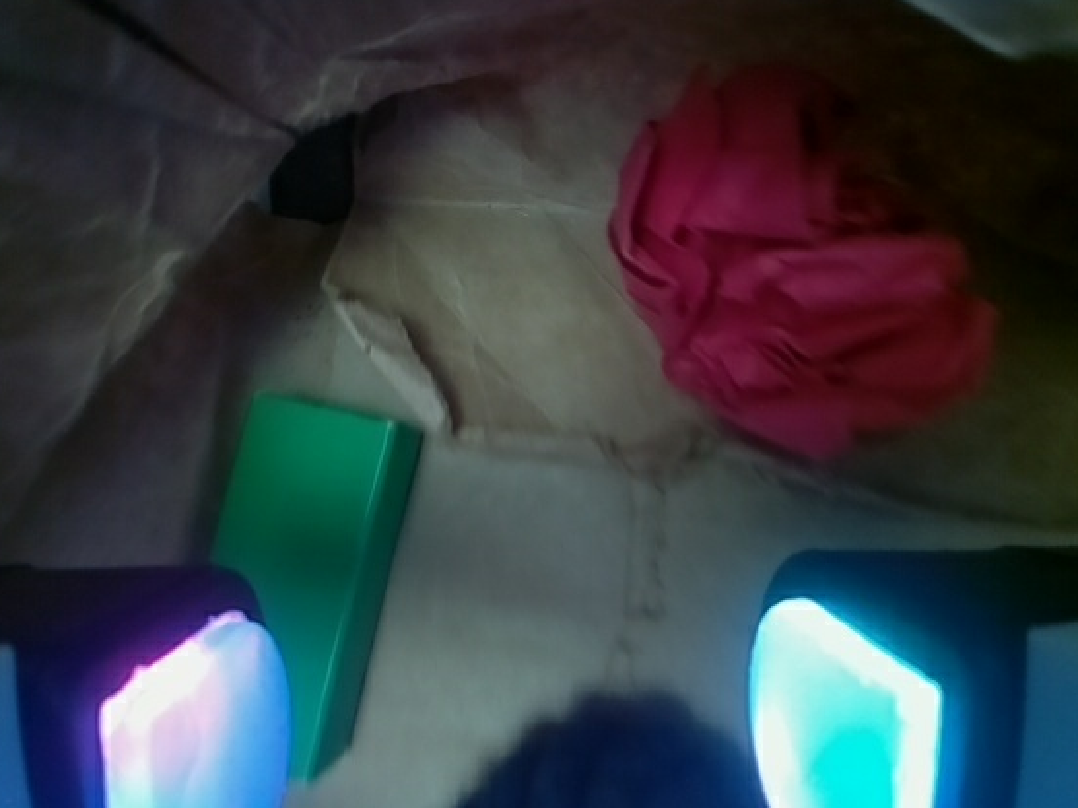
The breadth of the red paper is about 2.3 inches.
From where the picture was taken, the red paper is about 3.5 inches away.
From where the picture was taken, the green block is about 4.3 inches away.
